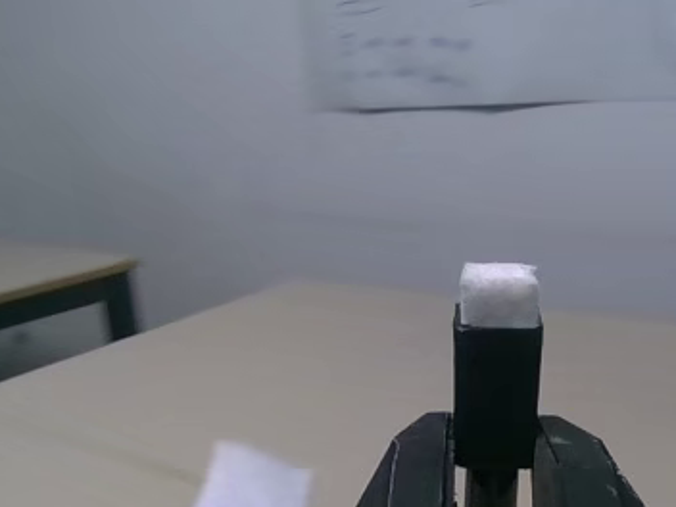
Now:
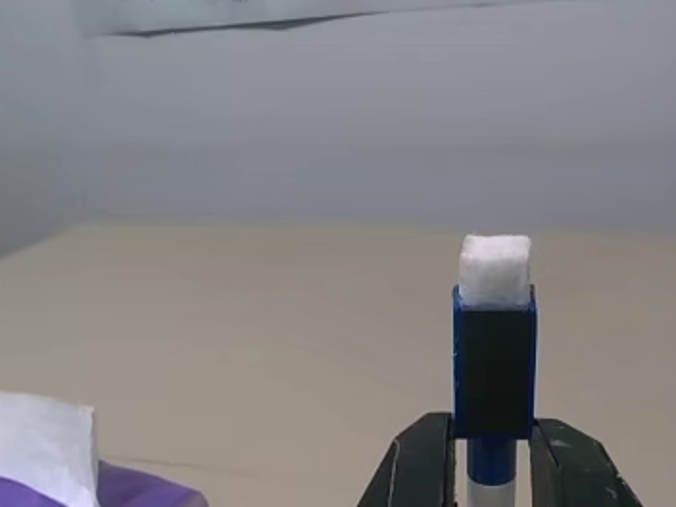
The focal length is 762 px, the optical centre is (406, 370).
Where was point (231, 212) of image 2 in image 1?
[424, 280]
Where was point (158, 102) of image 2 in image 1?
[371, 174]
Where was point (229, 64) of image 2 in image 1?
[441, 142]
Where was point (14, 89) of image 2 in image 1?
[246, 154]
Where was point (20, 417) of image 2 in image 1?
[237, 469]
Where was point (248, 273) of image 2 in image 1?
[442, 345]
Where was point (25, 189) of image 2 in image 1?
[242, 243]
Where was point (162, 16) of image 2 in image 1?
[385, 96]
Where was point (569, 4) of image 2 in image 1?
out of view
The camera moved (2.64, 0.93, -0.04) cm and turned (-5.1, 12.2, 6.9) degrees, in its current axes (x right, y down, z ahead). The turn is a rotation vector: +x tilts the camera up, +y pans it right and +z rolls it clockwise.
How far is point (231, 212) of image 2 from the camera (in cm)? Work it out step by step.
Match in image 1: (424, 280)
Lens distortion: small
With the camera's turn undone = (424, 280) rotated by (5.1, -12.2, -6.9) degrees = (244, 216)
Shift in x = 244 - 231 = 13 px
Pixels from centre = 244 - 406 = -162 px
Depth = (focal length × move right - pixels from centre × move ahead) / shift = (762 × 2.64 - (-162) × (-0.04)) / 13 = (2011.68 - 6.48) / 13 = 2005.2 / 13 = 154.2 cm
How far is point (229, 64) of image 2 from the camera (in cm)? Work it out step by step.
Match in image 1: (441, 142)
Lens distortion: small
With the camera's turn undone = (441, 142) rotated by (5.1, -12.2, -6.9) degrees = (243, 68)
Shift in x = 243 - 229 = 14 px
Pixels from centre = 243 - 406 = -163 px
Depth = (focal length × move right - pixels from centre × move ahead) / shift = (762 × 2.64 - (-163) × (-0.04)) / 14 = (2011.68 - 6.52) / 14 = 2005.16 / 14 = 143.2 cm
